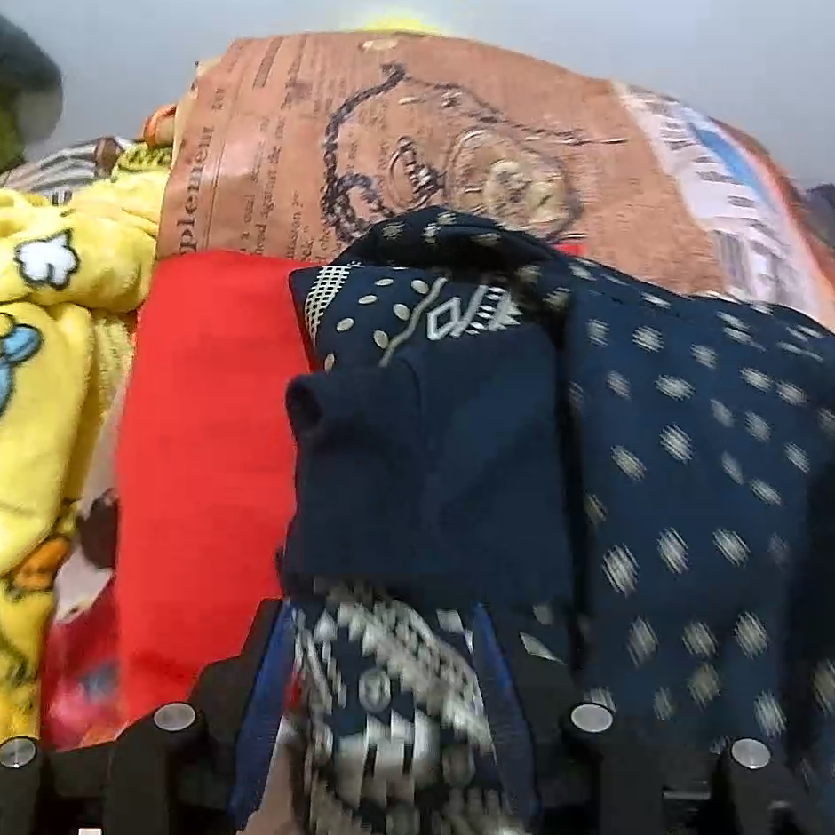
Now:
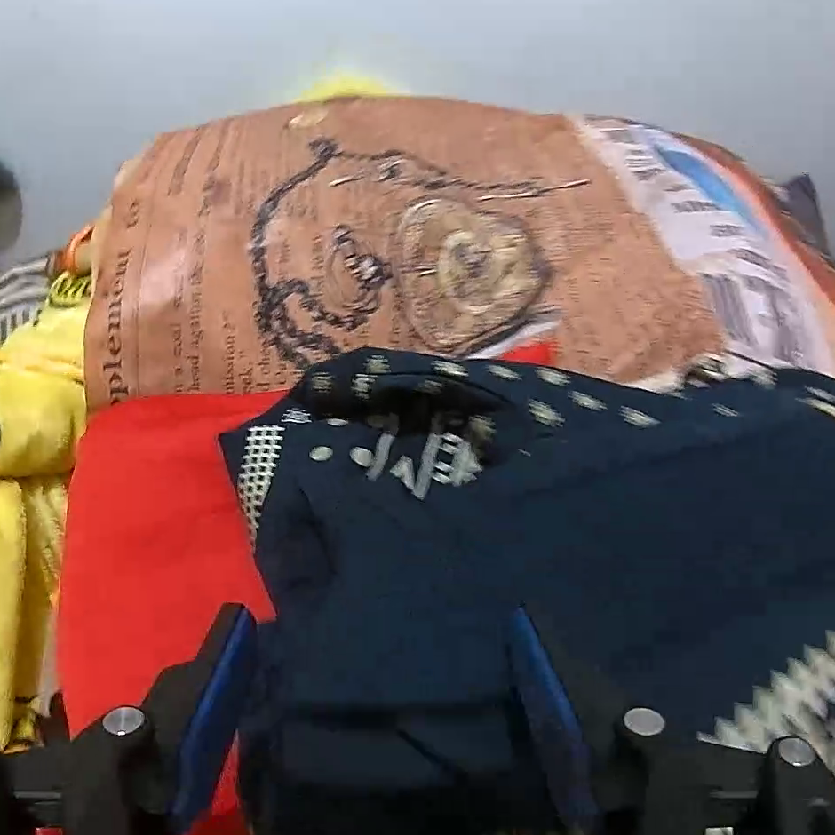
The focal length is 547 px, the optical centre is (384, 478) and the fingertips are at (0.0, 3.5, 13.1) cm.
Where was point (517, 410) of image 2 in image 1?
[560, 264]
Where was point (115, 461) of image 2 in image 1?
[188, 294]
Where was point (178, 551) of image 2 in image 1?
[239, 373]
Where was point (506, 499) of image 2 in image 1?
[535, 351]
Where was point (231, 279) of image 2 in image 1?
[304, 165]
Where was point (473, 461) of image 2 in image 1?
[512, 308]
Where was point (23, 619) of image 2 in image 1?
[79, 426]
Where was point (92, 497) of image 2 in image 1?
[160, 324]
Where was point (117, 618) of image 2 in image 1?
[175, 429]
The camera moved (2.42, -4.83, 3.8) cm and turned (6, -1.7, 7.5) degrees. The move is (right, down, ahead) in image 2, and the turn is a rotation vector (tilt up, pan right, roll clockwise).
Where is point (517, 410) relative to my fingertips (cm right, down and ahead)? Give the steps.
Match in image 1: (560, 264)
Lens distortion: too large to triangulate
Depth by eye ≈ 18.8 cm
Right of the camera = (x − centre x) × depth / focal length = (517 − 384) × 18.8 / 547 = 4.6 cm
Down from the camera = (y − centre y) × depth / focal length = (410 − 478) × 18.8 / 547 = -2.3 cm
Offset = (right, down, depth) − fingertips = (4.6, -2.3, 18.8) − (0.0, 3.5, 13.1) = (4.6, -5.8, 5.7) cm
Is that point where the fingertips would close? no
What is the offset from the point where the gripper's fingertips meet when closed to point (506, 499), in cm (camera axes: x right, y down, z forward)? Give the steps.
Match in image 1: (535, 351)
Lens distortion: too large to triangulate
Depth by eye ≈ 15.8 cm
Right of the camera = (x − centre x) × depth / focal length = (506 − 384) × 15.8 / 547 = 3.5 cm
Down from the camera = (y − centre y) × depth / focal length = (499 − 478) × 15.8 / 547 = 0.6 cm
Offset = (right, down, depth) − fingertips = (3.5, 0.6, 15.8) − (0.0, 3.5, 13.1) = (3.5, -2.9, 2.7) cm
Is that point where the fingertips would close? no
